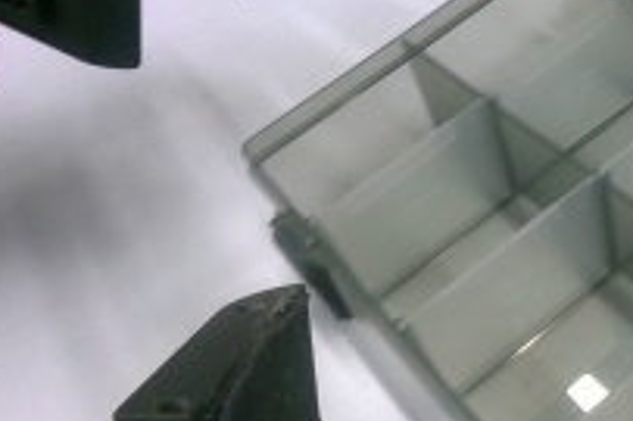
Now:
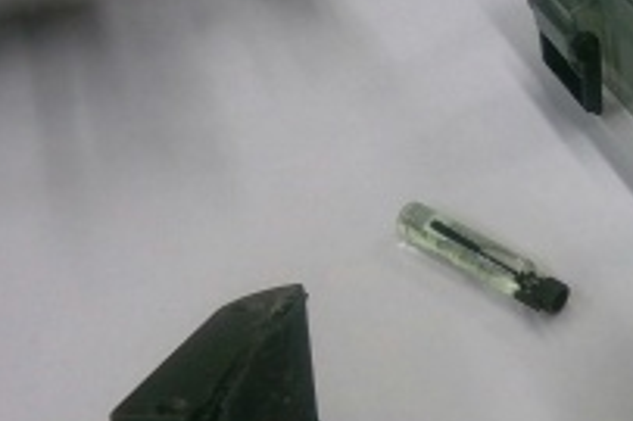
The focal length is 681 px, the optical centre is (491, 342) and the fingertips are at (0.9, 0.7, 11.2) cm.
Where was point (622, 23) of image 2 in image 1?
[338, 261]
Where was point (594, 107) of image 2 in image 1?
[344, 315]
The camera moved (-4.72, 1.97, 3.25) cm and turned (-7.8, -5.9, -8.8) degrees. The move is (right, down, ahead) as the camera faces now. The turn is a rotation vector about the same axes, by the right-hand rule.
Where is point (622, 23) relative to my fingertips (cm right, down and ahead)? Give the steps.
In image 1: (338, 261)
Lens distortion: small
Corrected for the turn = (338, 261) rotated by (7.8, 5.9, 8.8) degrees = (428, 150)
Shift in x = 428 − 622 = -194 px
Pixels from centre = 428 − 491 = -63 px
Depth = (focal length × move right − pixels from centre × move ahead) / shift = (681 × (-4.72) − (-63) × 3.25) / (-194) = (-3214.32 − (-204.75)) / (-194) = -3009.57 / (-194) = 15.5 cm
Right of the camera = (x − centre x) × depth / focal length = (622 − 491) × 15.5 / 681 = 3.0 cm
Down from the camera = (y − centre y) × depth / focal length = (23 − 342) × 15.5 / 681 = -7.3 cm
From the fingertips = (right, down, depth) − fingertips = (3.0, -7.3, 15.5) − (0.9, 0.7, 11.2) = (2.1, -8.0, 4.3) cm
Between the fingers? no
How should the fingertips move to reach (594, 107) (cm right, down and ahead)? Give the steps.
In image 1: (344, 315)
Lens distortion: small
Corrected for the turn = (344, 315) rotated by (7.8, 5.9, 8.8) degrees = (427, 206)
Shift in x = 427 − 594 = -167 px
Pixels from centre = 427 − 491 = -64 px
Depth = (focal length × move right − pixels from centre × move ahead) / shift = (681 × (-4.72) − (-64) × 3.25) / (-167) = (-3214.32 − (-208)) / (-167) = -3006.32 / (-167) = 18.0 cm
Right of the camera = (x − centre x) × depth / focal length = (594 − 491) × 18.0 / 681 = 2.7 cm
Down from the camera = (y − centre y) × depth / focal length = (107 − 342) × 18.0 / 681 = -6.2 cm
From the fingertips = (right, down, depth) − fingertips = (2.7, -6.2, 18.0) − (0.9, 0.7, 11.2) = (1.8, -6.9, 6.8) cm
Between the fingers? no
